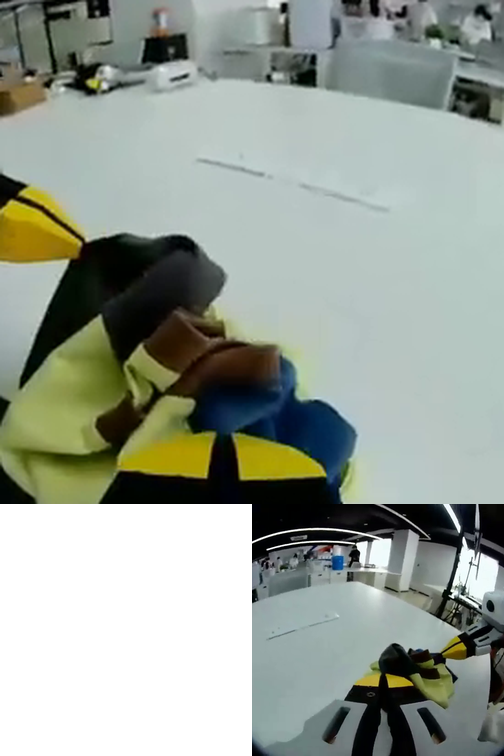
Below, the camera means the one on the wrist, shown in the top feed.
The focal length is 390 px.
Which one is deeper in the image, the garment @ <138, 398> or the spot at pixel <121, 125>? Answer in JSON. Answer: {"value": "spot at pixel <121, 125>"}
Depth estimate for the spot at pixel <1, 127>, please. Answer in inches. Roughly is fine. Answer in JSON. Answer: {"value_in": 37}
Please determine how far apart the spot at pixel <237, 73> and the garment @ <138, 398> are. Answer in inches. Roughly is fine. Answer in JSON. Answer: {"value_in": 135}
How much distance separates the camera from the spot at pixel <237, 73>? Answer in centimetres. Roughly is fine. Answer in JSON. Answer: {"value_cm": 316}
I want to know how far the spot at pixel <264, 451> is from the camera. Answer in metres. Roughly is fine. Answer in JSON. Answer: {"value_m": 0.10}
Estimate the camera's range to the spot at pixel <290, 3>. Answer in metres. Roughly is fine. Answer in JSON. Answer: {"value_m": 2.30}
